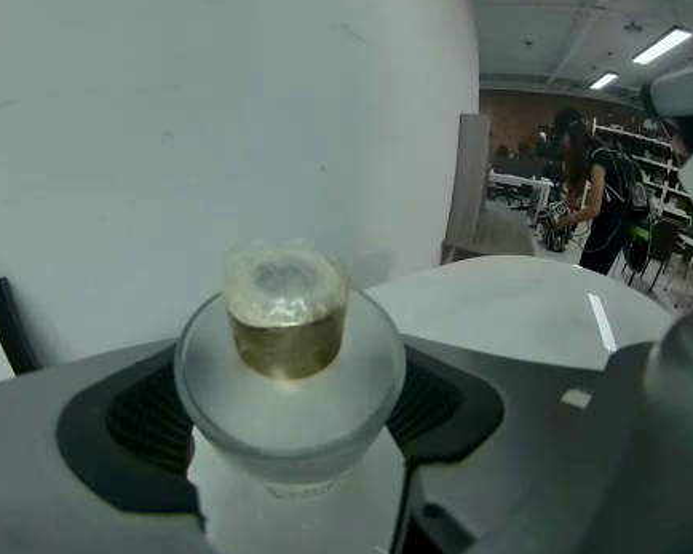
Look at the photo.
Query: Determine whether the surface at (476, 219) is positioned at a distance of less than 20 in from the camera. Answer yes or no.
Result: No
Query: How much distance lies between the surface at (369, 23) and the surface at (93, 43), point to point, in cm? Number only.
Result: 38.0
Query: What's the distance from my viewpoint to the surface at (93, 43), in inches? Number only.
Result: 1.9
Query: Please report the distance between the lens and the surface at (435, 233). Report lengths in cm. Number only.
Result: 99.7
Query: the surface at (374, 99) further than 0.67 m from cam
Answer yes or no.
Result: No
